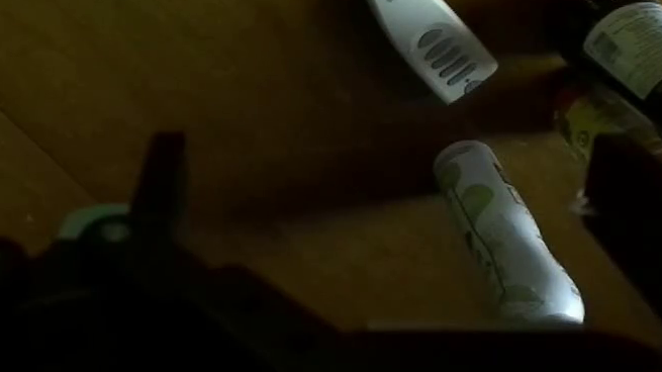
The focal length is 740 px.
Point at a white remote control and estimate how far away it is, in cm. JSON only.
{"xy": [429, 29], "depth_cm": 53.5}
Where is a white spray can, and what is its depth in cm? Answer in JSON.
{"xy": [505, 235], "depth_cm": 52.5}
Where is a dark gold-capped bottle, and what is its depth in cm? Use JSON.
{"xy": [653, 51], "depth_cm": 45.5}
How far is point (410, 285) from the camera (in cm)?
69.9
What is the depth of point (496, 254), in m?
0.517
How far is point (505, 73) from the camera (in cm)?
58.5
